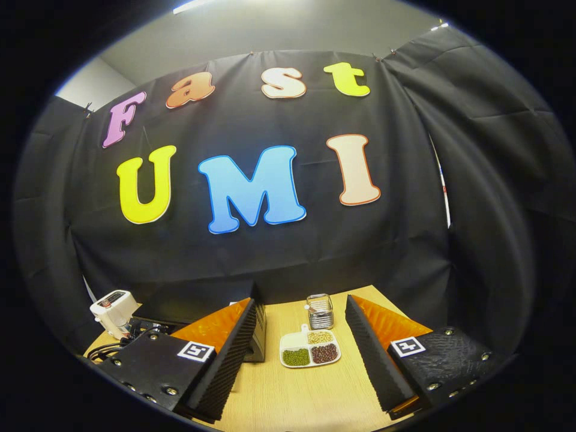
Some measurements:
Give me the depth of the point at 427,252. [inches]
Answer: 25.9in.
Give me the depth of the point at 179,100. [inches]
Answer: 22.9in.
Give me the depth of the point at 378,229. [inches]
Answer: 26.8in.
Give me the depth of the point at 405,134. [inches]
Answer: 25.2in.
Give me the depth of the point at 437,111. [inches]
Answer: 20.7in.
Give me the depth of the point at 390,98. [inches]
Answer: 25.4in.
